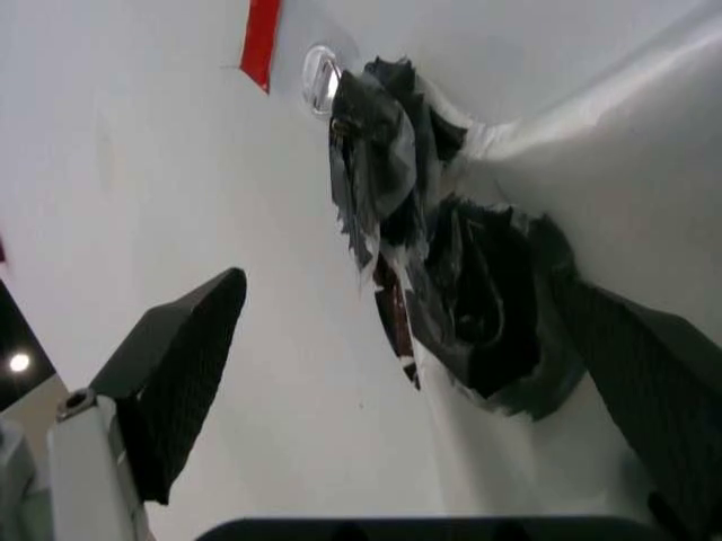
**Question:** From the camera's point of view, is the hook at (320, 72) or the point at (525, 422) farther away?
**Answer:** the hook at (320, 72)

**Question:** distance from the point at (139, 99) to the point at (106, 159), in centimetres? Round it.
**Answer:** roughly 10 cm

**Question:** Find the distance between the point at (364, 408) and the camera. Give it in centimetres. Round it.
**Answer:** roughly 24 cm

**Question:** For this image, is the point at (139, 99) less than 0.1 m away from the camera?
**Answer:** no

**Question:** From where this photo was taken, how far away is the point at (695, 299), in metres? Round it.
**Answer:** roughly 0.12 m

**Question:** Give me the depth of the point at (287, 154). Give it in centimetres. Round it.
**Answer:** roughly 22 cm

